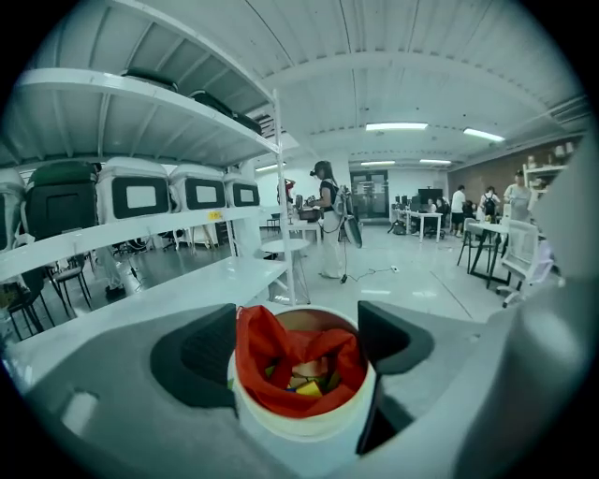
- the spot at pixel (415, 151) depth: 3.58 m.
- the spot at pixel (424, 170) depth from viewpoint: 4.03 m.
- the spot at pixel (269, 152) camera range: 0.87 m.
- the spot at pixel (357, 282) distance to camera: 1.78 m.
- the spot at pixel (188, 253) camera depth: 2.72 m.
